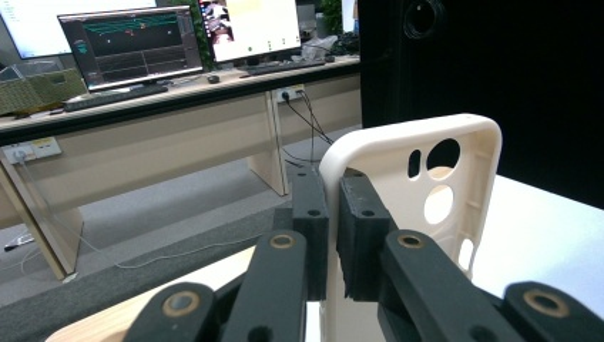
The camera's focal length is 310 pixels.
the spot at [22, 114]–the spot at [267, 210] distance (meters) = 1.2
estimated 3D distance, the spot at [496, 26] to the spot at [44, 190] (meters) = 1.9
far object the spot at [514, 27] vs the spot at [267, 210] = spot at [267, 210]
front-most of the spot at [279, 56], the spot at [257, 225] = spot at [257, 225]
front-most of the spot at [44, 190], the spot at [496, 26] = spot at [496, 26]
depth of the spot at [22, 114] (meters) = 1.3
